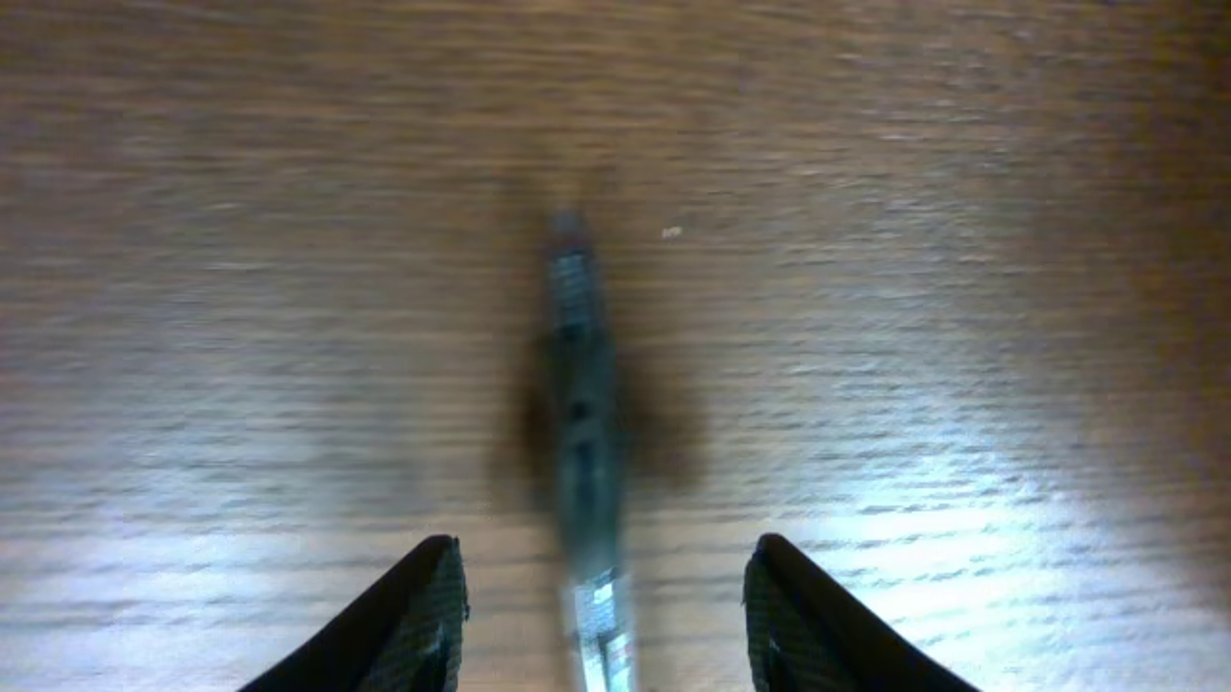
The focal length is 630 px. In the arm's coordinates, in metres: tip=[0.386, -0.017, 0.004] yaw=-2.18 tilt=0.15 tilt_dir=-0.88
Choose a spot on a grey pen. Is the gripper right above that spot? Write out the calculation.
Grey pen: pixel (591, 441)
Spot straight below the gripper: (610, 540)
Offset right in the image ≈ -0.003 m
Offset up in the image ≈ 0.019 m
Image right, in the arm's axes = (cos(yaw), sin(yaw)) = (cos(-2.18), sin(-2.18)) = (-0.572, -0.820)
Image up, in the arm's axes = (-sin(yaw), cos(yaw)) = (0.820, -0.572)
Move = offset right × image right + offset up × image up = -0.003 × (-0.572, -0.820) + 0.019 × (0.820, -0.572) = (0.017, -0.008) m
New position = tip + move = (0.386, -0.017) + (0.017, -0.008) = (0.403, -0.025) m
Distance to move = √(0.017² + (-0.008)²) = 0.019 m
Lined up (within 0.02 m)? 0.019 < 0.02, so yes
